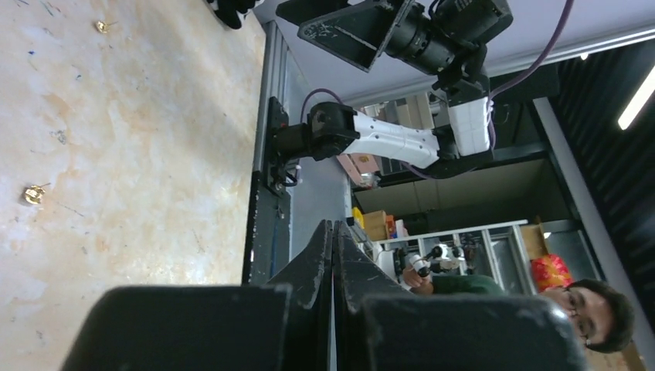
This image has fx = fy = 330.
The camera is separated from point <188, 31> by 0.432 m.
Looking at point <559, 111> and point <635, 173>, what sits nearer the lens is point <635, 173>.
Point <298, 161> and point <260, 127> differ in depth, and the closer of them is point <260, 127>.
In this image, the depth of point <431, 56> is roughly 0.410 m.
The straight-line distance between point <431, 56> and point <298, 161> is 0.377 m.
